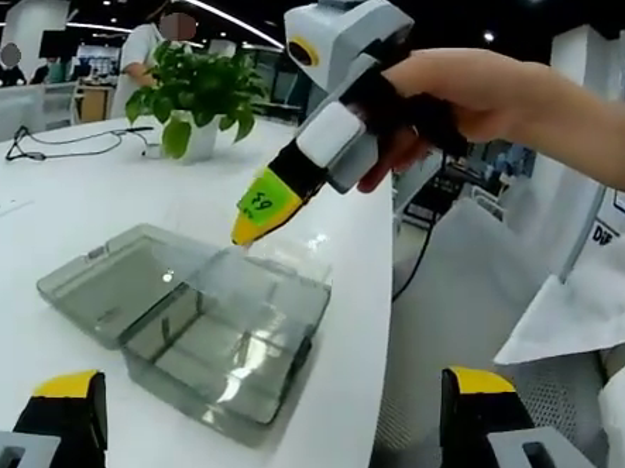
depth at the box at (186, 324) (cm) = 24.1
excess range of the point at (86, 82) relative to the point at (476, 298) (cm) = 289.5
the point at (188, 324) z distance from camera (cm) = 24.2
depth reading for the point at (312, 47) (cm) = 16.4
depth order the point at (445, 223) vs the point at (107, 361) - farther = point at (445, 223)
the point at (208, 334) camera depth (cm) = 24.1
